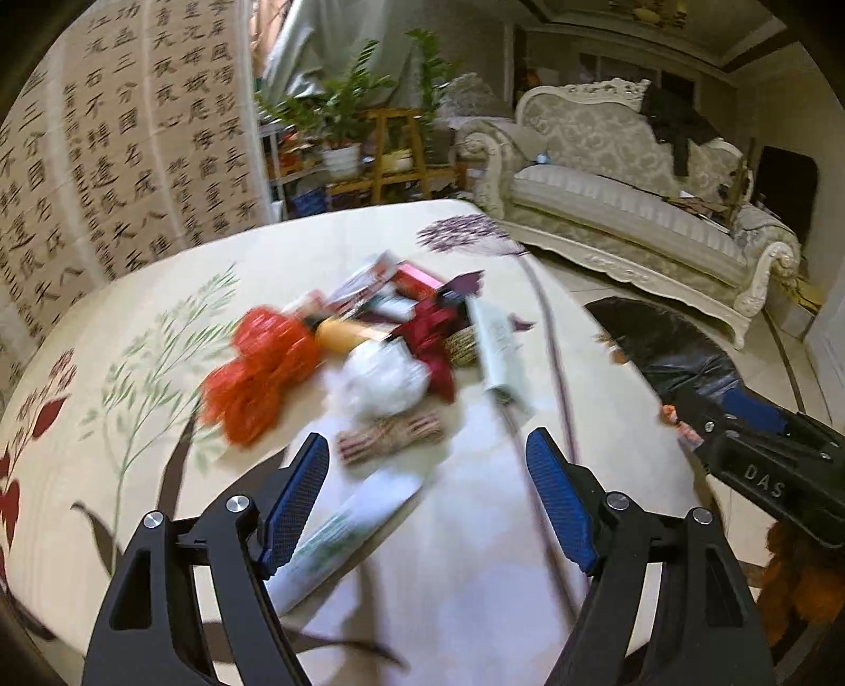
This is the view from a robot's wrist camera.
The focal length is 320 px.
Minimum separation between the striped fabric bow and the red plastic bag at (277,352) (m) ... 0.042 meters
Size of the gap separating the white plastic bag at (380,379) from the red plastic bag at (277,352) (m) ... 0.035 meters
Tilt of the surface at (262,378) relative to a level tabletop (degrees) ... 56°
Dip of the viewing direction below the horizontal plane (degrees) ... 42°
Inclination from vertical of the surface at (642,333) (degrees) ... 22°
